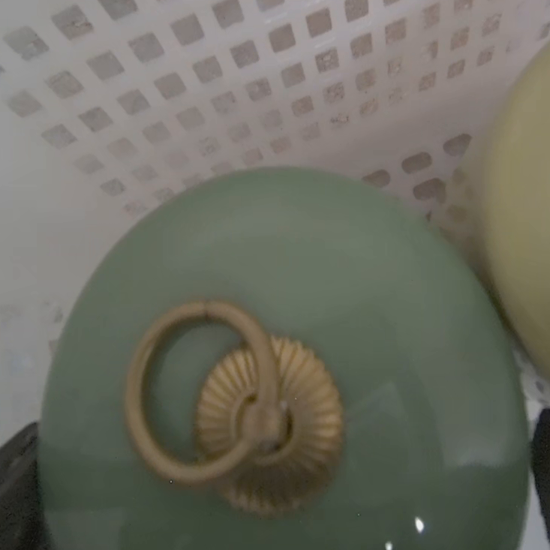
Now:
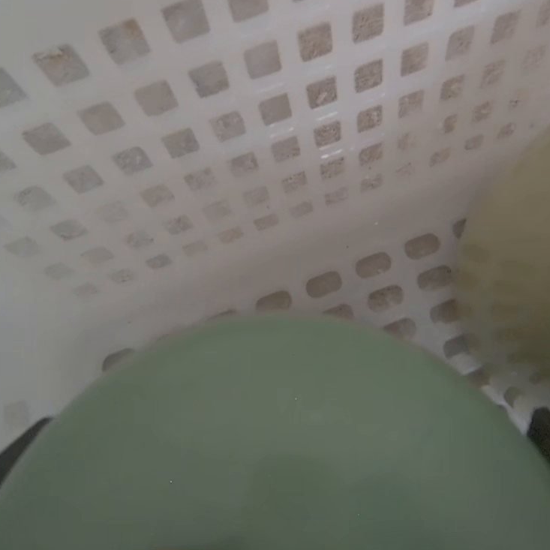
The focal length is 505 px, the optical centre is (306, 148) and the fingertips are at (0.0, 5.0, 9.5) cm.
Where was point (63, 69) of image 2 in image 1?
[119, 6]
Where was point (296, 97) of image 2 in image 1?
[298, 26]
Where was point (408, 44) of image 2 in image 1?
out of view
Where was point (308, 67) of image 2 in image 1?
out of view
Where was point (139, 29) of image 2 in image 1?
out of view
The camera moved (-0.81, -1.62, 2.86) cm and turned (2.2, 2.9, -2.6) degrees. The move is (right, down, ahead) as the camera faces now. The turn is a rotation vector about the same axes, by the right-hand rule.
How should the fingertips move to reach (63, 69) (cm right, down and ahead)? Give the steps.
Same point in image 1: (119, 6)
Lens distortion: small, but non-square pixels can throw off triangulation
Estimated depth ≈ 7.9 cm
Right of the camera = (x - centre x) * depth / focal length = (63 - 306) * 7.9 / 505 = -3.8 cm
Down from the camera = (y - centre y) * depth / focal length = (69 - 148) * 7.9 / 505 = -1.2 cm
Offset = (right, down, depth) - fingertips = (-3.8, -1.2, 7.9) - (0.0, 5.0, 9.5) = (-3.8, -6.2, -1.6) cm
Would the fingertips close on that exact spot? no
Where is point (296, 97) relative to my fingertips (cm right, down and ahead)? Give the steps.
Same point in image 1: (298, 26)
Lens distortion: small, but non-square pixels can throw off triangulation
Estimated depth ≈ 9.8 cm
Right of the camera = (x - centre x) * depth / focal length = (296 - 306) * 9.8 / 505 = -0.2 cm
Down from the camera = (y - centre y) * depth / focal length = (97 - 148) * 9.8 / 505 = -1.0 cm
Offset = (right, down, depth) - fingertips = (-0.2, -1.0, 9.8) - (0.0, 5.0, 9.5) = (-0.2, -6.0, 0.3) cm
Would the fingertips close on that exact spot? no
